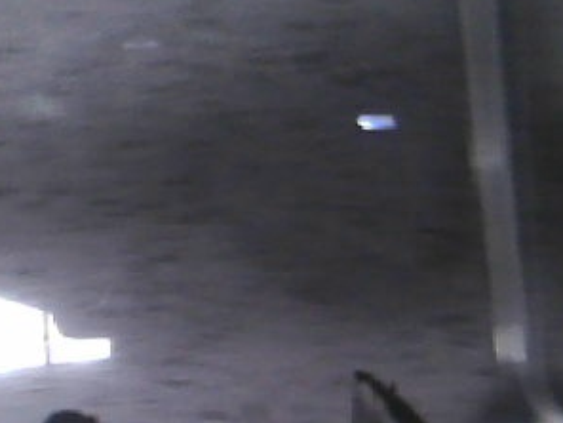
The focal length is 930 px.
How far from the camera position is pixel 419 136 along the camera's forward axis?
7.50 inches

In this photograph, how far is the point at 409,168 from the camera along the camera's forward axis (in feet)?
0.627

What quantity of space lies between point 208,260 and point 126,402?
3.4cm

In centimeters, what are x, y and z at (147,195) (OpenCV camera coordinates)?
(-2.7, -0.3, 18.5)

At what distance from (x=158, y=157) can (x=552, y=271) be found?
3.32 inches

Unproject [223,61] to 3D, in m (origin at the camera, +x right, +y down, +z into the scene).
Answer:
(-0.011, -0.029, 0.183)

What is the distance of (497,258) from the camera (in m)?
0.196

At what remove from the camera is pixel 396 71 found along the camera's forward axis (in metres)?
0.188

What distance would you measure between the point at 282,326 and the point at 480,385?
4.4 cm

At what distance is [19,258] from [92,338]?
0.071 ft

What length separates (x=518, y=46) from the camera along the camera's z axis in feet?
0.625

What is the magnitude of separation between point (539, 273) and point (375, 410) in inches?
3.87

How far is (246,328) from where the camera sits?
0.191 metres

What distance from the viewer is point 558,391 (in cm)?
20.2

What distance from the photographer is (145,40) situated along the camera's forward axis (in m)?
0.180

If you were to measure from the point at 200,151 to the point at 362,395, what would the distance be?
0.060m

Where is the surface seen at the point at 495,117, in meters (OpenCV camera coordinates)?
(0.043, -0.019, 0.192)

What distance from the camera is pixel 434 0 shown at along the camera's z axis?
0.187 metres
